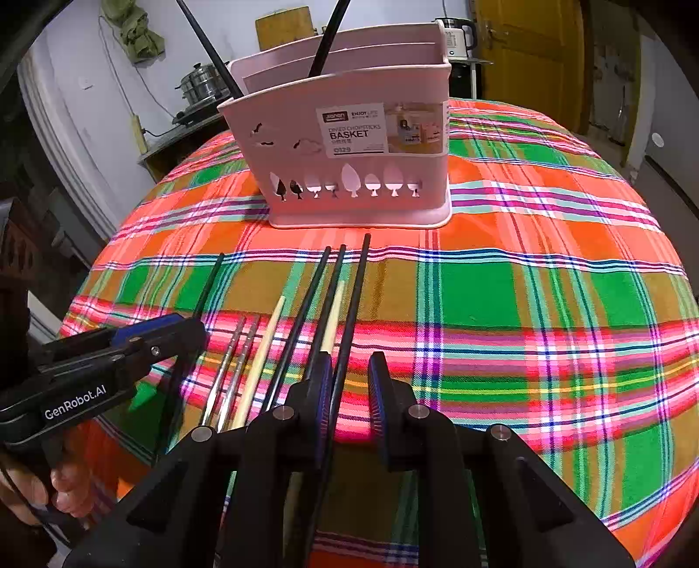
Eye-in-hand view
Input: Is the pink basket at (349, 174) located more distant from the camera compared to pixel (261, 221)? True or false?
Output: false
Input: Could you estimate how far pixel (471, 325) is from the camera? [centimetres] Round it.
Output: 13
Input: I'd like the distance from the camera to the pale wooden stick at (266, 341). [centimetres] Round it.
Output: 15
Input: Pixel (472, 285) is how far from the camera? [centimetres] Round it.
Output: 14
